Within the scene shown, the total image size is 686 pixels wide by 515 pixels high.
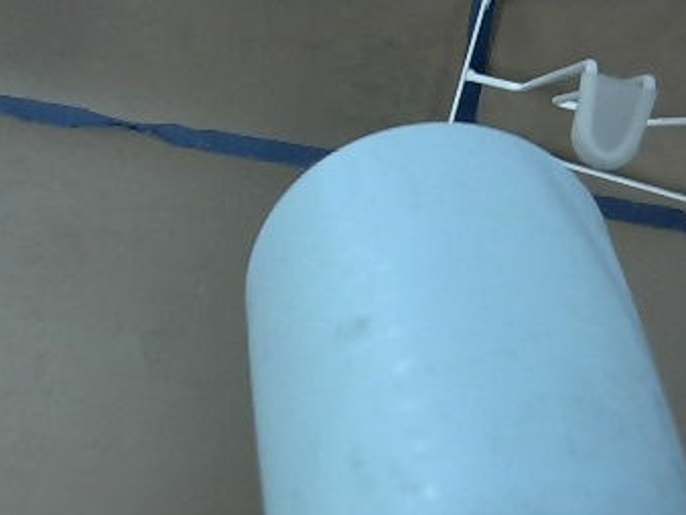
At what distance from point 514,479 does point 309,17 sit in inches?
12.92

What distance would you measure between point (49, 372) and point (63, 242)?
0.201 ft

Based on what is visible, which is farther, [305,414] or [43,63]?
[43,63]

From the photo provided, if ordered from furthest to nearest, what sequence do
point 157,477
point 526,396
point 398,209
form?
point 157,477 > point 398,209 > point 526,396

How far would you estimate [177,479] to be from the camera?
1.466ft

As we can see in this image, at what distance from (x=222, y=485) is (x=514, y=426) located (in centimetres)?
35.0

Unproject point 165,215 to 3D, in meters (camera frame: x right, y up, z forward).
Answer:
(-0.079, 0.019, 0.429)

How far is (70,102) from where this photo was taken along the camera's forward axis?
0.426m

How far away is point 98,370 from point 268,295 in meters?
0.317

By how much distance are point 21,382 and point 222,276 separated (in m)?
0.107

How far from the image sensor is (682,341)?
41.0 centimetres

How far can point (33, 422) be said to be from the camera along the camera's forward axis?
45.1 centimetres

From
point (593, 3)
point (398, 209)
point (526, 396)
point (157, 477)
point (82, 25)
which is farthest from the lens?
point (157, 477)

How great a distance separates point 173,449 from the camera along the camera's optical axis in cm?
44.5

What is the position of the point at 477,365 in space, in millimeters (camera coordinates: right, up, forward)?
(17, -14, 118)

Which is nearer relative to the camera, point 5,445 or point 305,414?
point 305,414

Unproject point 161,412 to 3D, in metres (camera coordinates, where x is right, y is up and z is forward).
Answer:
(-0.083, -0.072, 0.443)

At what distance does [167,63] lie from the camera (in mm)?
419

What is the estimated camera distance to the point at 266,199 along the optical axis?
423 mm

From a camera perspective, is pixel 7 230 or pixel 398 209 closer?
pixel 398 209

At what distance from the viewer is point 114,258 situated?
1.425 ft

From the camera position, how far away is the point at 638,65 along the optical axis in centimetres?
39.4

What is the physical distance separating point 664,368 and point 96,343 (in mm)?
259
